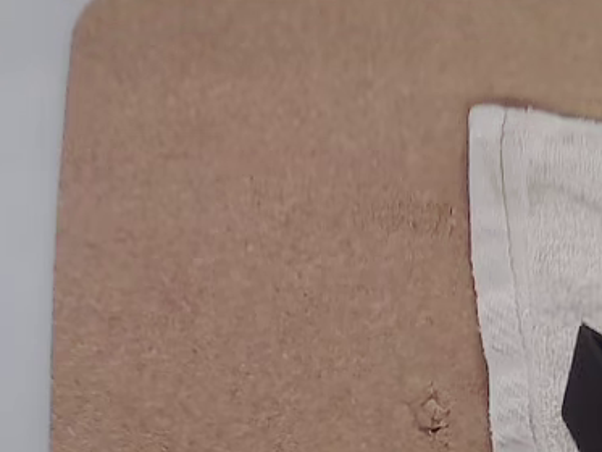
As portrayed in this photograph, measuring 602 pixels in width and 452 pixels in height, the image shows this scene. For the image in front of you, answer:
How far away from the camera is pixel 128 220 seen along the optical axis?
0.299m

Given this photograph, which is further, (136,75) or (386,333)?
(136,75)

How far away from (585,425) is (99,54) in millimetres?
253

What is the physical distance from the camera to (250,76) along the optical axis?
328 mm

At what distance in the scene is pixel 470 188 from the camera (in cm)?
31.3

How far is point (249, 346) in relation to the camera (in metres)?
0.282

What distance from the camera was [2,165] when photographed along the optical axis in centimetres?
30.6

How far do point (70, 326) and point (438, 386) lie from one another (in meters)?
0.121

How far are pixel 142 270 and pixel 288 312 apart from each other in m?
0.050

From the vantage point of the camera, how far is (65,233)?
0.967ft

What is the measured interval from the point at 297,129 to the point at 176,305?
0.079m

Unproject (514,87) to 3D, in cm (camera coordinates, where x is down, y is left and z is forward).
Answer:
(-5.4, -8.4, 33.7)

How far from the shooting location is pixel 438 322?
29.1 cm

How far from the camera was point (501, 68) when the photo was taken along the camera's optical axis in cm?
34.0

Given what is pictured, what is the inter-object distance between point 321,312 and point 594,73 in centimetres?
15.7

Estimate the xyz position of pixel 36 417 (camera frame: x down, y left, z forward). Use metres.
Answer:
(0.061, 0.084, 0.269)

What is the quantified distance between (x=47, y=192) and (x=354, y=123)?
0.113 meters

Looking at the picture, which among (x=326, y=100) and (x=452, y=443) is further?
(x=326, y=100)

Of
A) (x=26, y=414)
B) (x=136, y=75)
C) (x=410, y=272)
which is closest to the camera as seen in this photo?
(x=26, y=414)

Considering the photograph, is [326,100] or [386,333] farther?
[326,100]

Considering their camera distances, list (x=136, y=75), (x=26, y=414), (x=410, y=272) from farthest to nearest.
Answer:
(x=136, y=75) → (x=410, y=272) → (x=26, y=414)

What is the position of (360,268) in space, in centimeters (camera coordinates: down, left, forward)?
(1.4, -2.0, 29.7)

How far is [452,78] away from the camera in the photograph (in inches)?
13.21
